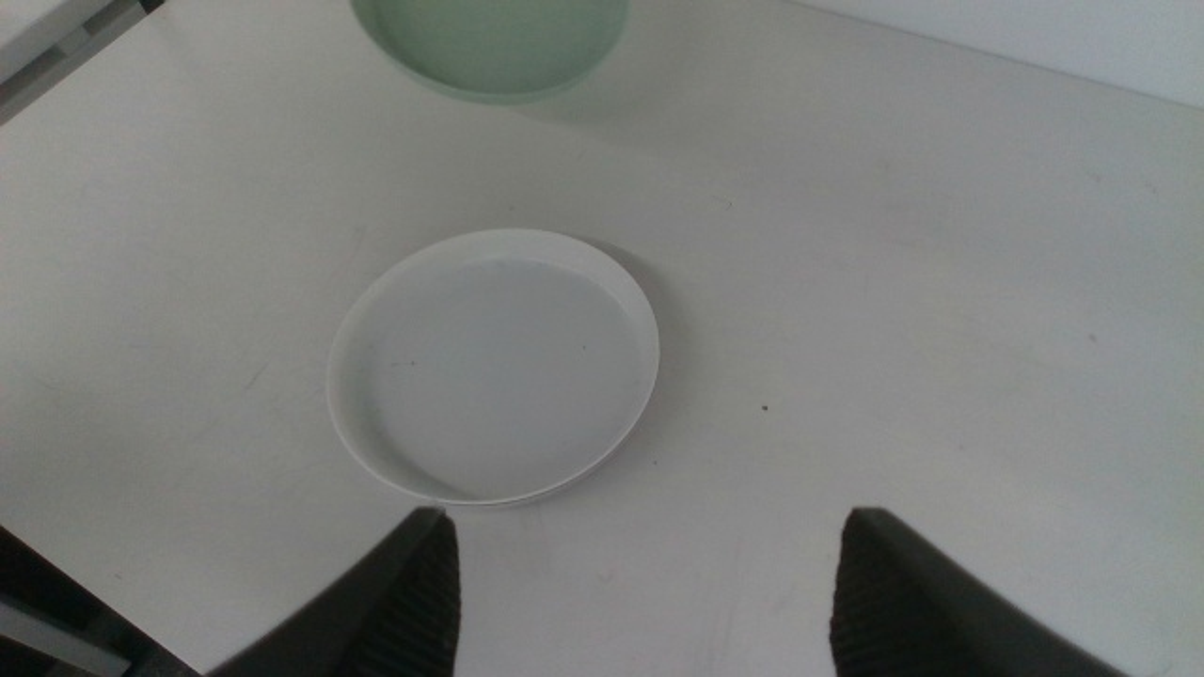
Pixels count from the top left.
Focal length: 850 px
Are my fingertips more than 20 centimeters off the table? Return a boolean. true
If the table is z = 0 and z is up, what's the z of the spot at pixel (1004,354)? It's 0.0 centimeters up.
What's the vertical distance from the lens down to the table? The camera is at 40.5 centimeters.
